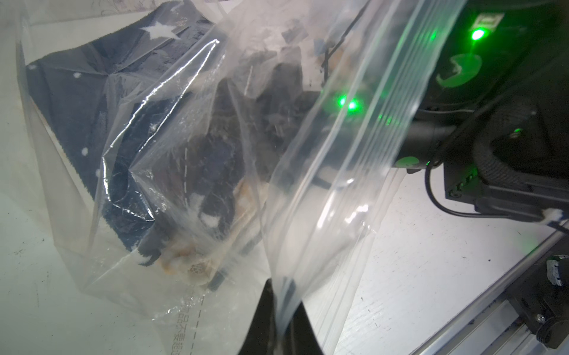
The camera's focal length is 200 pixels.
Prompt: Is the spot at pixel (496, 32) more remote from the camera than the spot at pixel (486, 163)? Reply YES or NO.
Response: NO.

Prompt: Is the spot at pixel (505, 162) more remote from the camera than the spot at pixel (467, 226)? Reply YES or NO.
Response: NO.

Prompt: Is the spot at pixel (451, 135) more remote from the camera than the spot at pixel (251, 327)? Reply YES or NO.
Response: YES.

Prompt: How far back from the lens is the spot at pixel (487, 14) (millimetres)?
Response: 84 mm.

